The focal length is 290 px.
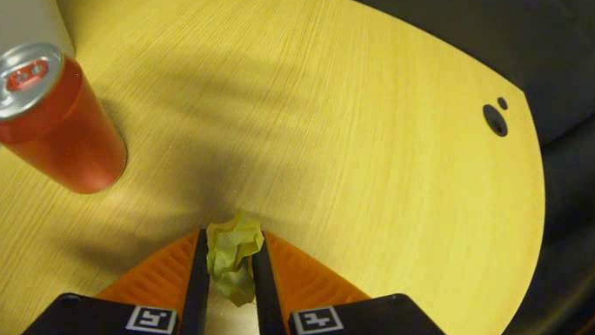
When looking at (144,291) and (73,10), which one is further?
(73,10)

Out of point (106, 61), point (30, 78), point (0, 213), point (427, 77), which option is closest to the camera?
point (30, 78)

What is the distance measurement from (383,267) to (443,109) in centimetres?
20.6

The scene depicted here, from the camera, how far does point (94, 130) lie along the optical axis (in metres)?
0.116

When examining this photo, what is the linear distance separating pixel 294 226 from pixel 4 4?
27.1 cm

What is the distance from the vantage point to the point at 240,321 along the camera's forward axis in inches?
6.07

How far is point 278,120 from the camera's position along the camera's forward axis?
8.74 inches

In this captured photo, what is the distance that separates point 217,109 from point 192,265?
148mm

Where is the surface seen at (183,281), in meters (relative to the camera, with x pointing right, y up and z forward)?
(-0.040, -0.053, 0.094)

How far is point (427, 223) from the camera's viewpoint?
0.225 m

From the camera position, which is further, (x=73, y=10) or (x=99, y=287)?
(x=73, y=10)

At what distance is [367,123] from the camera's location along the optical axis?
24.6 cm

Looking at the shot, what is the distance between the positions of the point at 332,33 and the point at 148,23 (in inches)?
8.34

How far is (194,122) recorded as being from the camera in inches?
7.96

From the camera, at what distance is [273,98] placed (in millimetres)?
229

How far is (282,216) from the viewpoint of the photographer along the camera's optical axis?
0.636 ft

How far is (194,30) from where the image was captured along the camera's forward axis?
0.239 metres

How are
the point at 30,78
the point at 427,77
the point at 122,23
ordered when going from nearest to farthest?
the point at 30,78, the point at 122,23, the point at 427,77

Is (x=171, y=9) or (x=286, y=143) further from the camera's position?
(x=171, y=9)

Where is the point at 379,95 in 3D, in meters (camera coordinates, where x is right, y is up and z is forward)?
(0.086, 0.078, 0.265)

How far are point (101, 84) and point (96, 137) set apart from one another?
116 millimetres

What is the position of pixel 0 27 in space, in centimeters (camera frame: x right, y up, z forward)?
(-18.8, 9.9, 7.6)

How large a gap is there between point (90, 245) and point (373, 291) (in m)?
0.209
